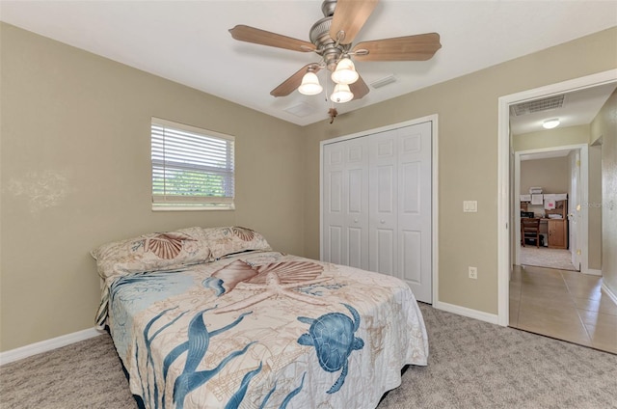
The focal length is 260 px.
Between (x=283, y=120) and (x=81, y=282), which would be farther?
(x=283, y=120)

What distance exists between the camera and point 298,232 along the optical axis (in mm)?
4160

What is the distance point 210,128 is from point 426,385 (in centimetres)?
313

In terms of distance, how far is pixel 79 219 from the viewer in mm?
2191

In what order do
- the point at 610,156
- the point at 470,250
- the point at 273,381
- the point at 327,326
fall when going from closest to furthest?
the point at 273,381, the point at 327,326, the point at 470,250, the point at 610,156

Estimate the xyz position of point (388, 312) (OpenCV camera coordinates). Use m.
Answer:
(0.47, 0.63, 1.50)

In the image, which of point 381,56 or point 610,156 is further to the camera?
point 610,156

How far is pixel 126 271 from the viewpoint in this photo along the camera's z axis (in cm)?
196

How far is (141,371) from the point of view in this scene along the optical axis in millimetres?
1245

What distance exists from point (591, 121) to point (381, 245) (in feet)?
13.2

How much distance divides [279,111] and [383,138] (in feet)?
4.81

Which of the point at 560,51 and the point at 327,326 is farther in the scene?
the point at 560,51

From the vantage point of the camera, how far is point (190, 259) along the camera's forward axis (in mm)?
2271

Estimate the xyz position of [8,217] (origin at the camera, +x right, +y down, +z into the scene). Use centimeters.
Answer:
(-222, 10, 190)

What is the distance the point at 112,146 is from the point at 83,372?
5.95 feet

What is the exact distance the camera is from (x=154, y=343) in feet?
3.58

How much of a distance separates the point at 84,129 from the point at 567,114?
6004 millimetres

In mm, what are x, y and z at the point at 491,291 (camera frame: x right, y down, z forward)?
(1776, 848, 2498)

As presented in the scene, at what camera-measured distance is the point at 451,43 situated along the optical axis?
6.98 ft

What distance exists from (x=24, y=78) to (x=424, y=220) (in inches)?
150

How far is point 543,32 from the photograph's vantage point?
201cm

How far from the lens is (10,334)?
191 centimetres

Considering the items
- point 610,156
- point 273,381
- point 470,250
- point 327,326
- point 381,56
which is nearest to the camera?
point 273,381
